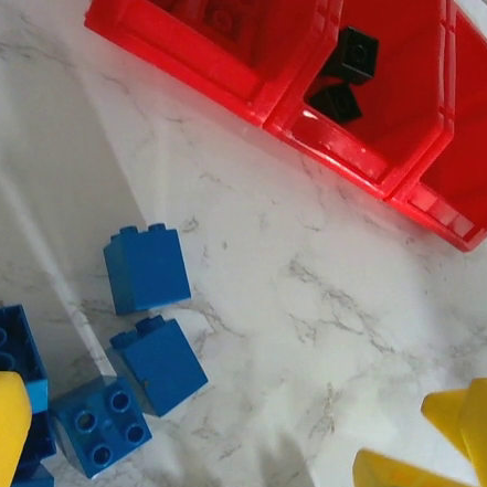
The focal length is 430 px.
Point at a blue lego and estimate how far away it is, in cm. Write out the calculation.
Location: (145, 260)
Endpoints: (139, 232), (154, 307)
Apparent size = √((154 − 139)² + (307 − 232)²) = 76 px
Real size ≈ 3.9 cm
Distance = focal length × real size ÷ apparent size = 430 × 3.9 ÷ 76 = 22.1 cm
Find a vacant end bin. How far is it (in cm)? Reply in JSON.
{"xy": [474, 187], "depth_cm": 40.5}
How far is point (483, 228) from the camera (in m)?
0.384
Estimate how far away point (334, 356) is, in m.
0.320
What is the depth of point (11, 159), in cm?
22.2
